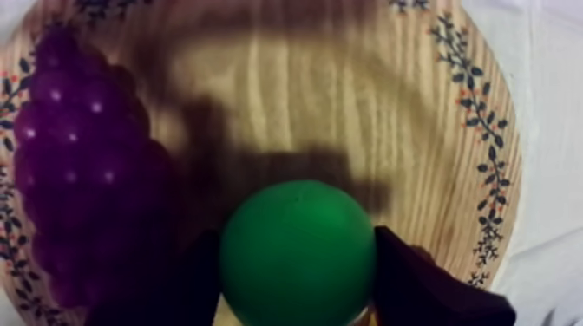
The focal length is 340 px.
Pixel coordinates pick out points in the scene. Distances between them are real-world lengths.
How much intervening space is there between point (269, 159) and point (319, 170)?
26 millimetres

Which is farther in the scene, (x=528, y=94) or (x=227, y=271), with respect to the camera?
(x=528, y=94)

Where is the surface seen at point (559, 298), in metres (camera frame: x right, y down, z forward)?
(0.301, 0.150, 0.265)

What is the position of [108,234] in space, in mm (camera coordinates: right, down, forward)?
(-64, 24, 103)

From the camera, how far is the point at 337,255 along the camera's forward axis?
0.358ft

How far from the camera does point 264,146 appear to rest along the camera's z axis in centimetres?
15.7

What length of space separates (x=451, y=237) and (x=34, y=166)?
0.710 feet

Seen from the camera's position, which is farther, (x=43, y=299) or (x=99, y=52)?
(x=43, y=299)

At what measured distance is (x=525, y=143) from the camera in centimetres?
19.1

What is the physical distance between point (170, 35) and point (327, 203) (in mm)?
95

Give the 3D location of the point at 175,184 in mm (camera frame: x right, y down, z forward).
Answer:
(-48, 8, 134)

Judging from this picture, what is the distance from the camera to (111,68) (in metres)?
0.113

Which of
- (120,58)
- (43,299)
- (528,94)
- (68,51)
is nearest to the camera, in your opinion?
(68,51)

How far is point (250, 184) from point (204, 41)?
0.230 ft

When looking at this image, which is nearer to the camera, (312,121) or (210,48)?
(210,48)

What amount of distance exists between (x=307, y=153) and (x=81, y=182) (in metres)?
0.102

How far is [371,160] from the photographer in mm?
168

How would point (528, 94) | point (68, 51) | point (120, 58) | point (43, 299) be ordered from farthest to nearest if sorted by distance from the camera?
point (528, 94) → point (43, 299) → point (120, 58) → point (68, 51)

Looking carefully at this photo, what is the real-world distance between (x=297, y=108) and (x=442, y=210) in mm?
105

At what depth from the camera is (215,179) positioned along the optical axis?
15.6 cm

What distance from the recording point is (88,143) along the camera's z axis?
98mm

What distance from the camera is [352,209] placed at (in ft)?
0.395

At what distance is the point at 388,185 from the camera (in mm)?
173
